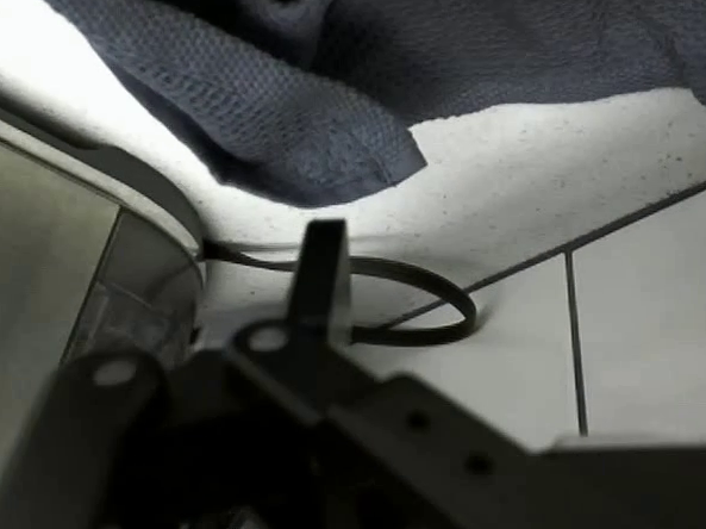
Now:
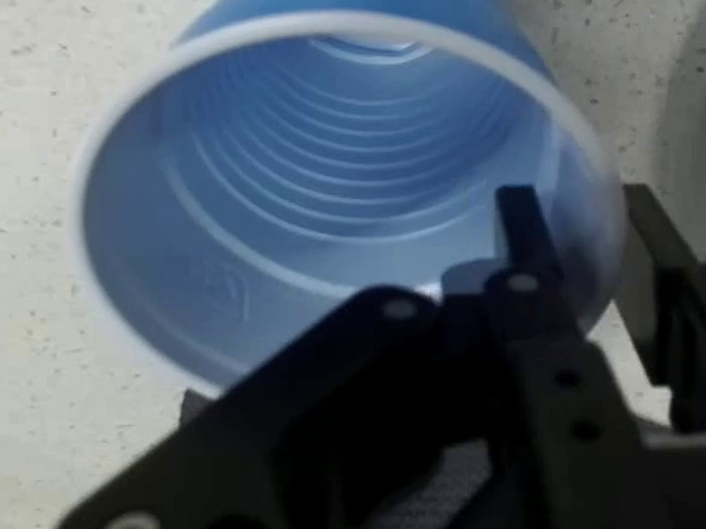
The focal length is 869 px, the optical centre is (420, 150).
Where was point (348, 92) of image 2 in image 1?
out of view
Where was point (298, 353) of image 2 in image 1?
on the gripper
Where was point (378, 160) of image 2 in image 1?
out of view
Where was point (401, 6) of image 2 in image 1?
out of view
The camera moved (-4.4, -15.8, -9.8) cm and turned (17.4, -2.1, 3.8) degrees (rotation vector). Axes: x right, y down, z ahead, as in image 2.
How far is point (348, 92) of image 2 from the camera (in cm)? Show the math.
In image 1: out of view, so can't triangulate
Estimated depth ≈ 22.5 cm
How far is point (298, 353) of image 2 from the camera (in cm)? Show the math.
In image 1: it moves with the camera, so can't triangulate
Estimated depth ≈ 10.9 cm
